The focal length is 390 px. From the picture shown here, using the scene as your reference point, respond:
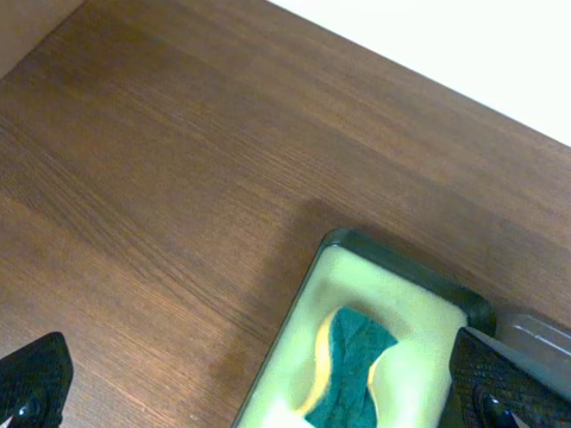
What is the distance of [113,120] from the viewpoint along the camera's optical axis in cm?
46.6

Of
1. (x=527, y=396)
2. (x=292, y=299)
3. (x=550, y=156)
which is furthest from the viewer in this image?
(x=550, y=156)

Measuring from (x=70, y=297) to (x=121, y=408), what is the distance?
0.398ft

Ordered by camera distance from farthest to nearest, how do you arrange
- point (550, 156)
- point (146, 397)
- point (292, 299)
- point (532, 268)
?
point (550, 156) > point (532, 268) > point (292, 299) > point (146, 397)

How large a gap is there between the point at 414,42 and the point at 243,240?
0.348 metres

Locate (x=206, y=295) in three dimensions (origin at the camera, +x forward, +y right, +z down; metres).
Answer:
(0.401, -0.083, 0.086)

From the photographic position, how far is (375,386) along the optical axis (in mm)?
385

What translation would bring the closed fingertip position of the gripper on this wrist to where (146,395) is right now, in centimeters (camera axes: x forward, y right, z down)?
(26.4, -12.6, 13.9)

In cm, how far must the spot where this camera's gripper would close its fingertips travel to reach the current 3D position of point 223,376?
31.1

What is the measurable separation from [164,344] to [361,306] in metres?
0.206

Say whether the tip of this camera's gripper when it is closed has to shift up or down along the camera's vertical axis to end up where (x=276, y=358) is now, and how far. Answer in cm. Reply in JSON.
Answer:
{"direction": "down", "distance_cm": 11.0}

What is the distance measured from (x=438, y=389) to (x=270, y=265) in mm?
209

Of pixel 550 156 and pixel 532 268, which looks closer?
pixel 532 268

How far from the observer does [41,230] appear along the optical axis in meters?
0.403

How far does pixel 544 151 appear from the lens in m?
0.526

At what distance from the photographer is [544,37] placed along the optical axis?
1.438 feet

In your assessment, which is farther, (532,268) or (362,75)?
(362,75)

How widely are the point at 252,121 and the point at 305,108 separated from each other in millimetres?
72

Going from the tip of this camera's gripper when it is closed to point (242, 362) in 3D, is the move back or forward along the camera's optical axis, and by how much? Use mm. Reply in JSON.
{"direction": "forward", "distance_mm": 286}

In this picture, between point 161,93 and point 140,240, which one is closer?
point 140,240

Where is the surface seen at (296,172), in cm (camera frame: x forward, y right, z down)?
(47.0, 1.3, -5.0)

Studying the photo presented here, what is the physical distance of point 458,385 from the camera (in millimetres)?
96

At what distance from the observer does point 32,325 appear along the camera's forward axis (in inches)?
14.48

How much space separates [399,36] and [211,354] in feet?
1.514

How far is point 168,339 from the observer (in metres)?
0.380

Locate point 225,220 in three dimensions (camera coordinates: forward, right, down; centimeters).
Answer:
(43.6, -6.9, 0.7)

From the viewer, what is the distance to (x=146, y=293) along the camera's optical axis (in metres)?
0.394
